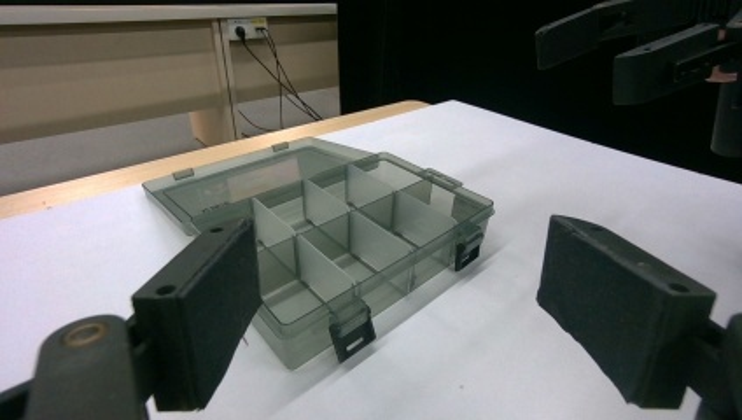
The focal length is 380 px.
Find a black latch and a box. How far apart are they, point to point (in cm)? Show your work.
Black latch: pixel (350, 328), depth ≈ 21.4 cm
Box: pixel (370, 223), depth ≈ 27.6 cm
Difference across the image ≈ 5.8 cm
Depth difference = 27.6 - 21.4 = 6.2 cm
Straight-line distance = √(difference across the image² + depth difference²) = √(5.8² + 6.2²) = 8.5 cm
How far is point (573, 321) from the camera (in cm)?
8.9
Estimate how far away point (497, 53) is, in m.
1.02
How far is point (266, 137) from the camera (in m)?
0.55
